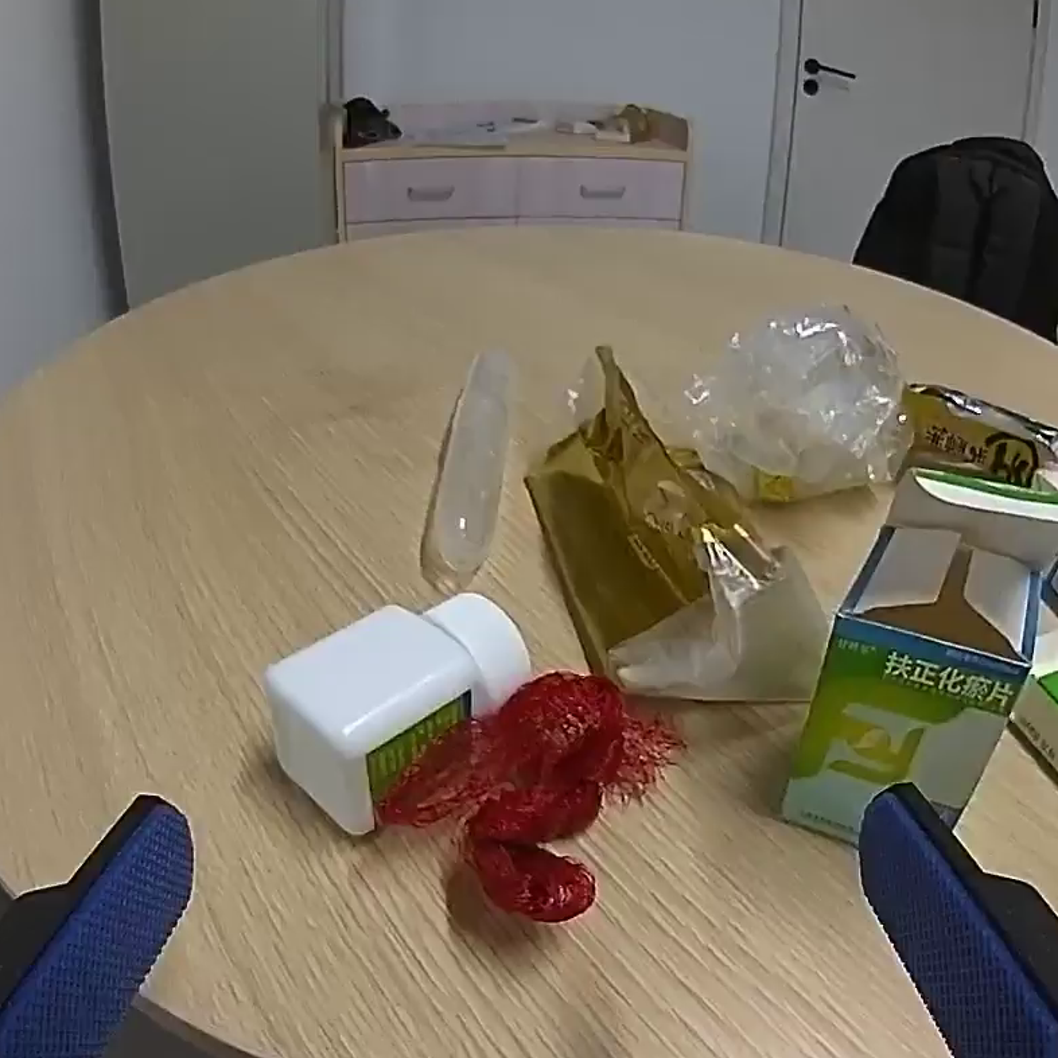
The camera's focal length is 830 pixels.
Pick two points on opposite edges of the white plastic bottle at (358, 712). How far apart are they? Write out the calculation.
Physical size ≈ 7.2 cm
Endpoints: (290, 778), (479, 595)
Size in pixels = √((479 − 290)² + (778 − 595)²) = 263 px
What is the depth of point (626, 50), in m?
1.919
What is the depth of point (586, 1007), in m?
0.170
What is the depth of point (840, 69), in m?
1.991
